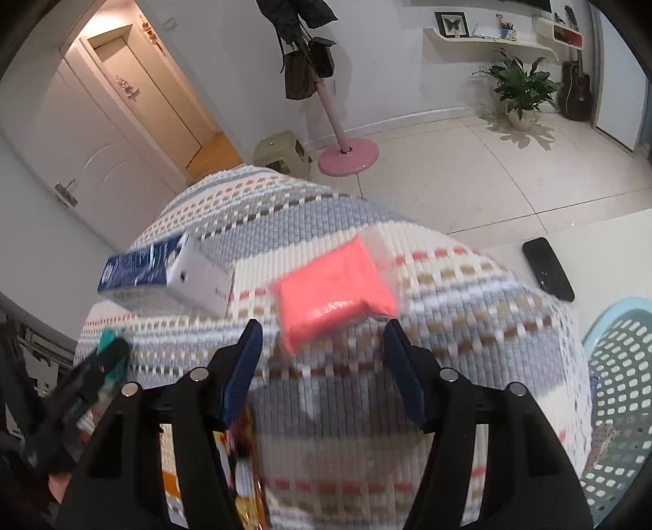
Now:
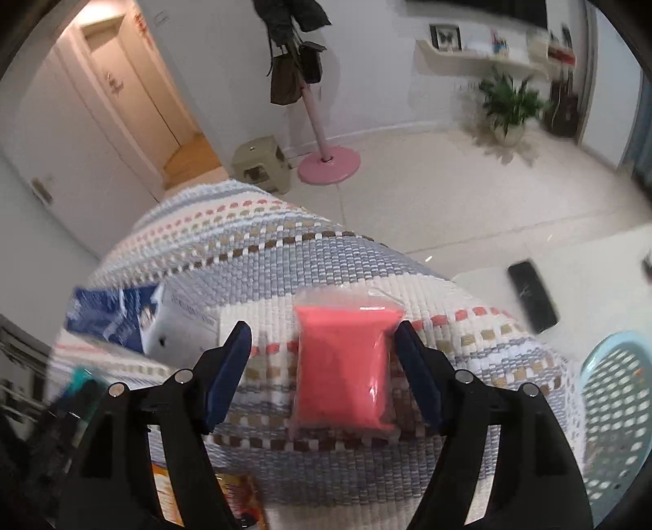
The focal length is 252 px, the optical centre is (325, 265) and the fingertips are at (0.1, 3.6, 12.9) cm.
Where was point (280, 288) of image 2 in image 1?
[285, 240]
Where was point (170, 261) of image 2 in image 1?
[195, 232]
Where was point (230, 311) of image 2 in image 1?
[244, 264]
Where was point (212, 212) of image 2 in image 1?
[231, 189]
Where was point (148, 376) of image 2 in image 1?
[170, 328]
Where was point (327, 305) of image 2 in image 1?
[323, 250]
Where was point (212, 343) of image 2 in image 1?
[226, 287]
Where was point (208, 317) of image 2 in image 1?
[225, 268]
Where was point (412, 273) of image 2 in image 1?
[397, 221]
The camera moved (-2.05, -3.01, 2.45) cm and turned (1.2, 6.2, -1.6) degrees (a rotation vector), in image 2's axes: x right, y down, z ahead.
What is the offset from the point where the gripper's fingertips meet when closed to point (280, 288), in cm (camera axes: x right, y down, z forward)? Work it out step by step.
In image 1: (285, 240)
Lens distortion: small
With the camera's turn undone = (285, 240) rotated by (-1.2, -6.2, 1.6) degrees = (257, 243)
Shift in y = 243 − 288 = -45 px
Pixels from centre = 243 − 265 = -22 px
Depth = (focal length × move down − pixels from centre × move ahead) / shift = (252 × (-3.01) − (-22) × 2.45) / (-45) = (-758.52 − (-53.9)) / (-45) = -704.62 / (-45) = 15.7 cm
Right of the camera = (x − centre x) × depth / focal length = (280 − 325) × 15.7 / 252 = -2.8 cm
Down from the camera = (y − centre y) × depth / focal length = (288 − 265) × 15.7 / 252 = 1.4 cm
From the fingertips = (right, down, depth) − fingertips = (-2.8, 1.4, 15.7) − (0.1, 3.6, 12.9) = (-2.9, -2.2, 2.8) cm
Would closing now pinch that exact spot? no
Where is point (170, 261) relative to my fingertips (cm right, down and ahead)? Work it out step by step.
In image 1: (195, 232)
Lens distortion: too large to triangulate
Depth by eye ≈ 19.6 cm
Right of the camera ≈ -13.9 cm
Down from the camera ≈ -0.4 cm
From the fingertips = (right, down, depth) − fingertips = (-13.9, -0.4, 19.6) − (0.1, 3.6, 12.9) = (-14.0, -4.0, 6.7) cm
Would closing now pinch that exact spot? no
